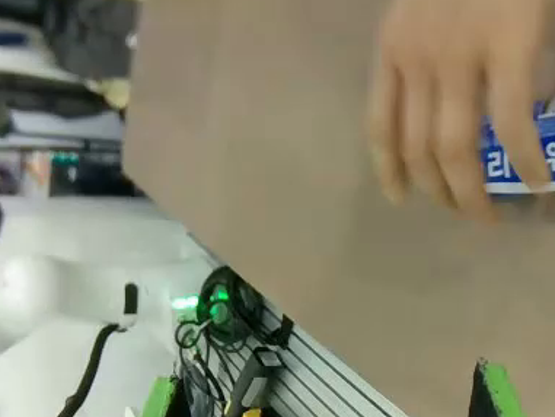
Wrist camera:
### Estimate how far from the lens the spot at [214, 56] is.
Its depth is about 70.9 cm.

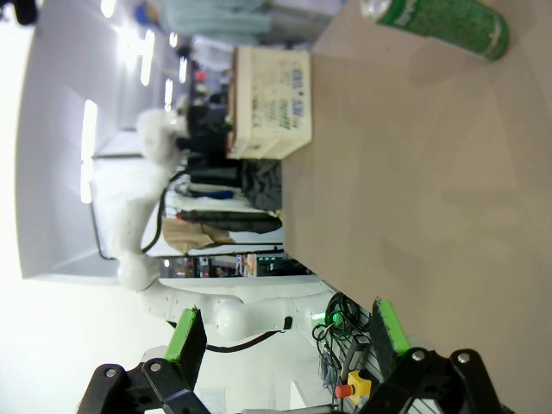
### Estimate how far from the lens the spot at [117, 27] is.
Its depth is about 268.4 cm.

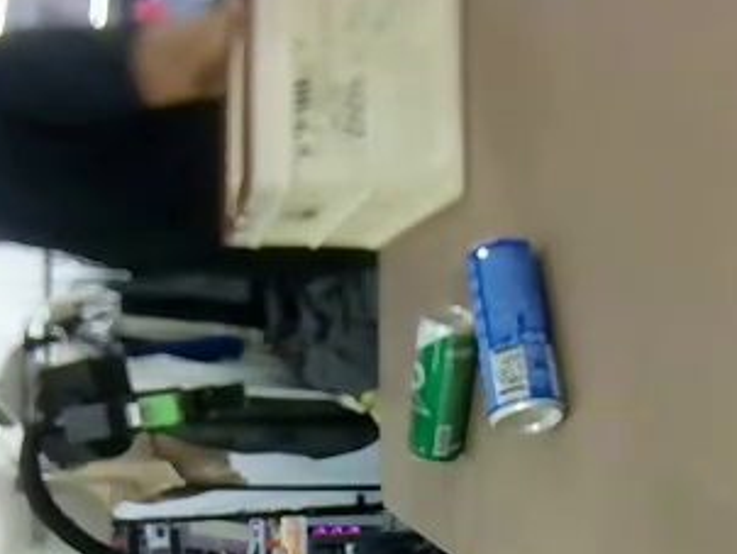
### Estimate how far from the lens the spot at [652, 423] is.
Its depth is about 46.7 cm.

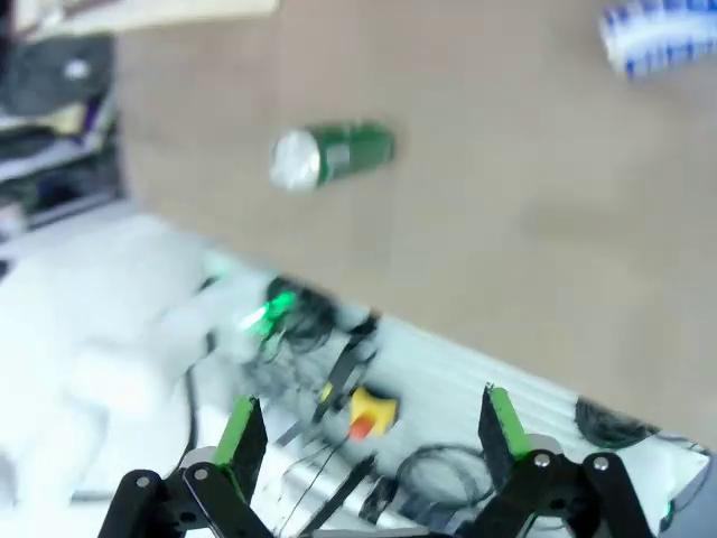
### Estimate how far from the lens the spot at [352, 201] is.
Its depth is about 45.1 cm.

